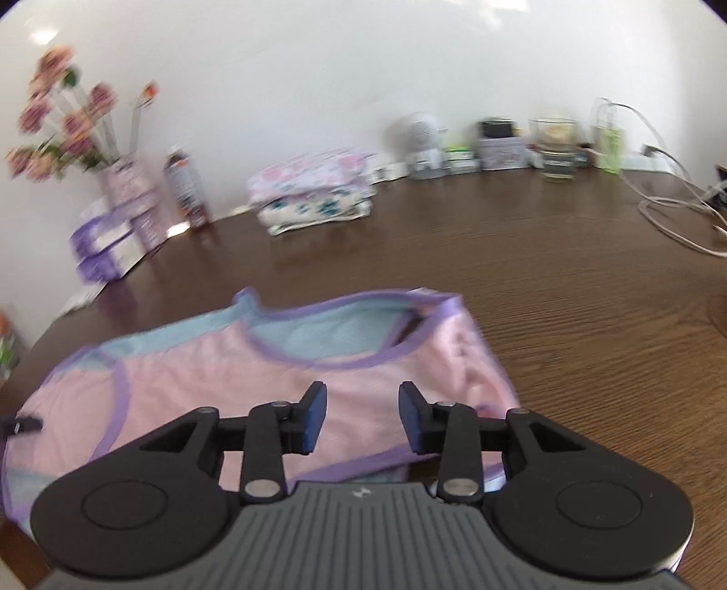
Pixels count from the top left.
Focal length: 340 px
Find which of the surface at (432,460) and the surface at (603,287) lies farther from the camera. Tell me briefly. -> The surface at (603,287), I'd say.
How far away from the viewer does the surface at (519,123) sit? No need to be exact. Tell me briefly. -> The surface at (519,123) sits about 24in away.
Find the depth of the surface at (168,264). No need to be exact. Tell me briefly. -> 22in from the camera.
Distance of the surface at (565,374) from the lens? No need to be exact. Tell me briefly. -> The surface at (565,374) sits about 7in away.
What is the Euclidean distance between the surface at (255,111) and the surface at (519,123)? No need to be exact. Tell me briefly. -> I'd say 22in.
please estimate depth for the surface at (586,274)
No need to be exact. Tell me briefly. -> The depth is 10in.
For this image, determine the depth of the surface at (255,111). No need to be exact. Tell me briefly. -> It's 24in away.
How far is it from the surface at (603,287) over to the surface at (432,460)? No need to be exact. Tell me briefly. -> I get 8in.
